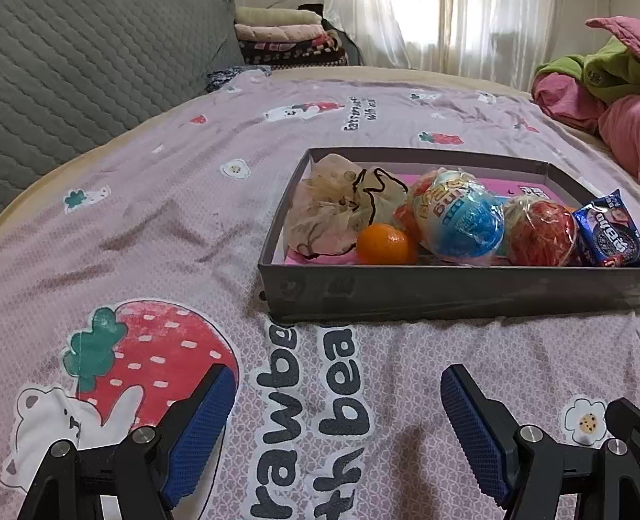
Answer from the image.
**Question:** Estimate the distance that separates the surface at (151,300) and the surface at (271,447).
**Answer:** 126 mm

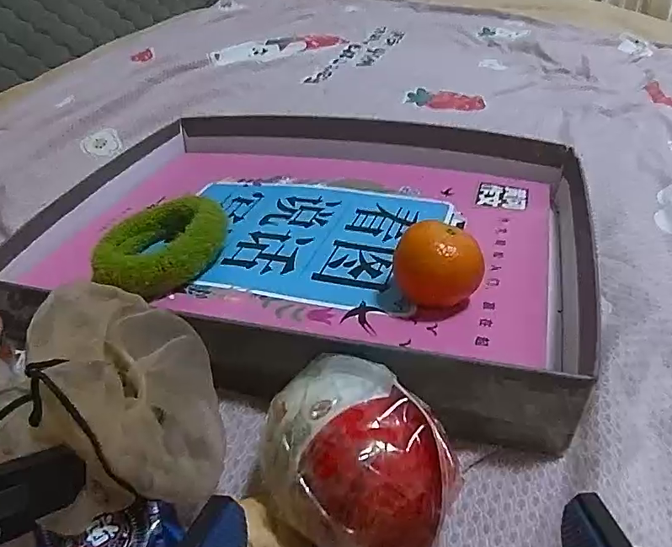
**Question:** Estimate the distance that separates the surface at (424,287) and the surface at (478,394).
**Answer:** 64 mm

